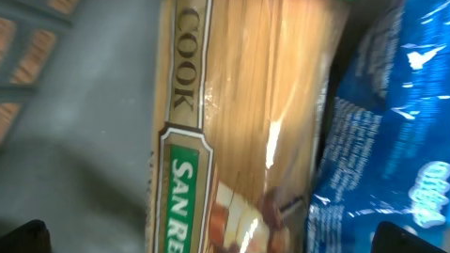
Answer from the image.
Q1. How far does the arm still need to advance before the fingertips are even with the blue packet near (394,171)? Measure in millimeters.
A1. 16 mm

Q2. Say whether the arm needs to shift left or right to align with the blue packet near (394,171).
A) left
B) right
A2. B

